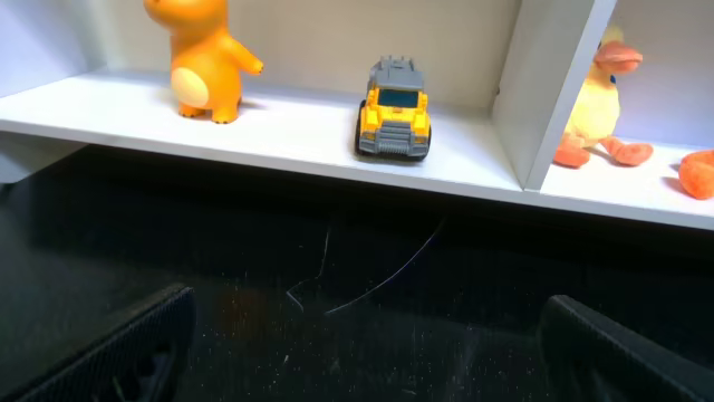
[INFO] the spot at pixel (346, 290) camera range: 309 mm
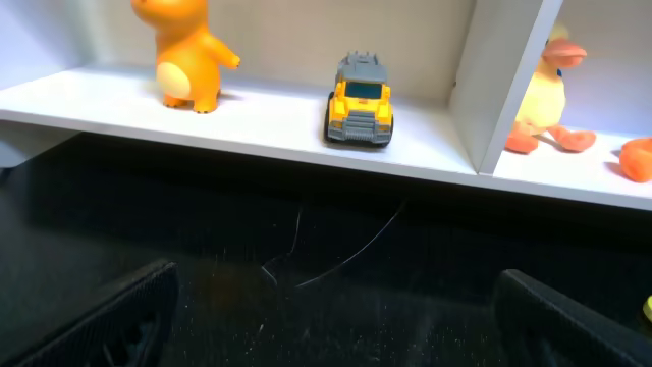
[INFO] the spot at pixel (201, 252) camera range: 315 mm
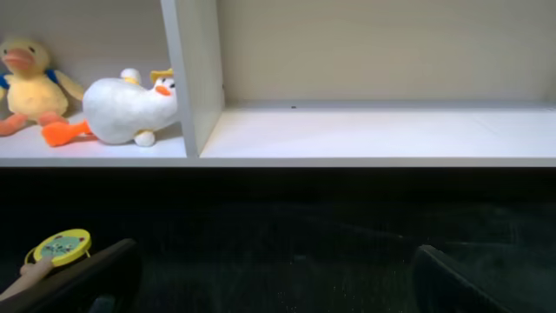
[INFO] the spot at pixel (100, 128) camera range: 324 mm
